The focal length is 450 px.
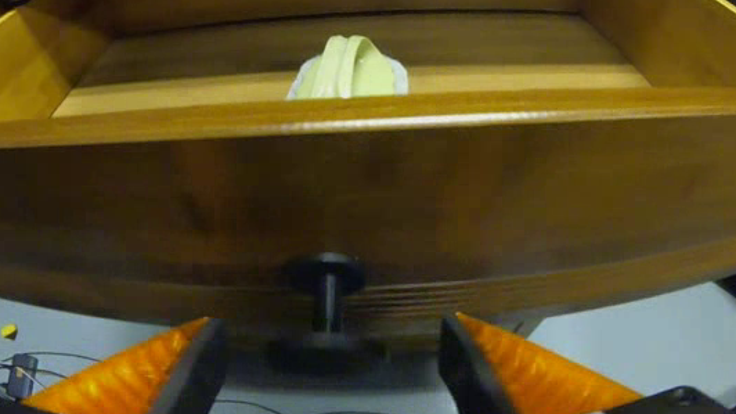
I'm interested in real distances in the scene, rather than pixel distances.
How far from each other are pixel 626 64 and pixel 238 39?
33.3 cm

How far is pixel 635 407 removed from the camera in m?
0.075

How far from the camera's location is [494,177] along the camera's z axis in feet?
0.358

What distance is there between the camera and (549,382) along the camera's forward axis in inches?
4.07

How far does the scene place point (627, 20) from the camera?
293 millimetres

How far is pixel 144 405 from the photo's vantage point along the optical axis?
0.303ft

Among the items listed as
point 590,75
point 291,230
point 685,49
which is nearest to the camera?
point 291,230

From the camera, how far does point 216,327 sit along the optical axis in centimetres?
14.1

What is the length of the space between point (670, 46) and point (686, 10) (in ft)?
0.122

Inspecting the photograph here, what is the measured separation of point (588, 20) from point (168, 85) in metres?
0.381

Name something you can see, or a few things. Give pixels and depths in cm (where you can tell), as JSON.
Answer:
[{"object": "dark round knob", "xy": [325, 280]}, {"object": "wooden drawer", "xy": [354, 180], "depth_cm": 10.8}]

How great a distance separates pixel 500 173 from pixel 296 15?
1.139ft

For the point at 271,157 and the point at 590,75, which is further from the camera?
the point at 590,75

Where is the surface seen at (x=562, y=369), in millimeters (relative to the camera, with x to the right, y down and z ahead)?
(53, 52, 108)

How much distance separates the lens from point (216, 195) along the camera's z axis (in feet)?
0.365

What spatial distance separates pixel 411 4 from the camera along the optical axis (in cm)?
36.8

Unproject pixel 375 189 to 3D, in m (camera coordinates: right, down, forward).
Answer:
(0.002, -0.005, 0.111)

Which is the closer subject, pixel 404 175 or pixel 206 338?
pixel 404 175
